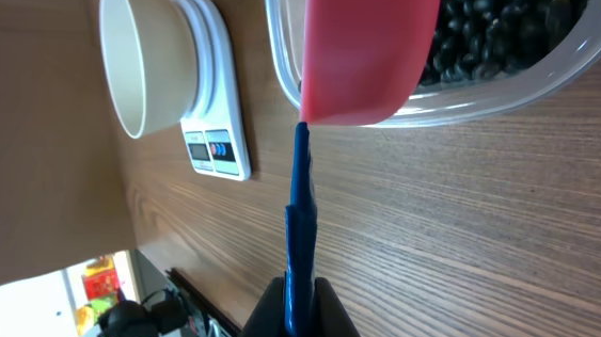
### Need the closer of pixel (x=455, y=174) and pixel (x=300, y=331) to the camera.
pixel (x=300, y=331)

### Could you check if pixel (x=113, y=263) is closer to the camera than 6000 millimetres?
Yep

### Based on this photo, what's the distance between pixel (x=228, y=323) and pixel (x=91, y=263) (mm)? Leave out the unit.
2312

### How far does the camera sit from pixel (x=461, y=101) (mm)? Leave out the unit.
128

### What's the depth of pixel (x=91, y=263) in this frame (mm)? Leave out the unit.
2408

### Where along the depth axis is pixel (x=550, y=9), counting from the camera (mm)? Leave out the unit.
118

